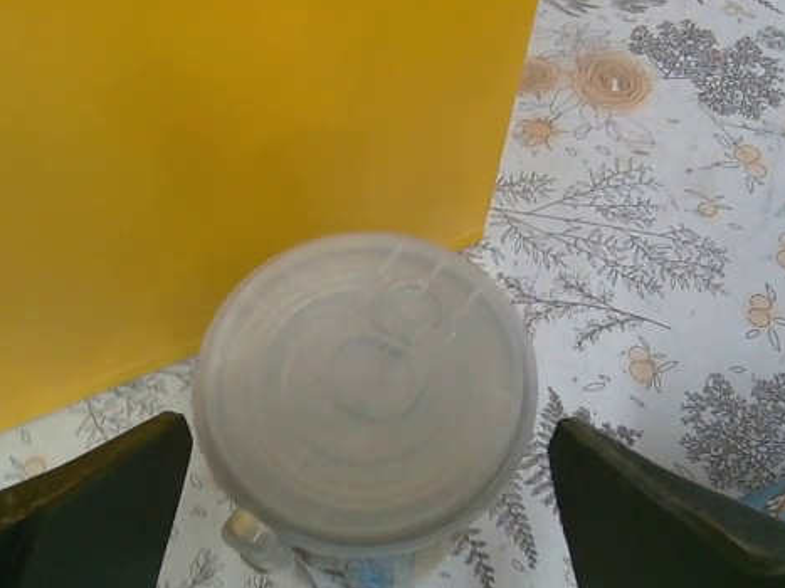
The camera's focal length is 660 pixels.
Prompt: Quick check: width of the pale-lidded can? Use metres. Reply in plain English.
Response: 0.064 meters wide.

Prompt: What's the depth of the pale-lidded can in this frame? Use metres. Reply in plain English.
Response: Around 0.123 meters.

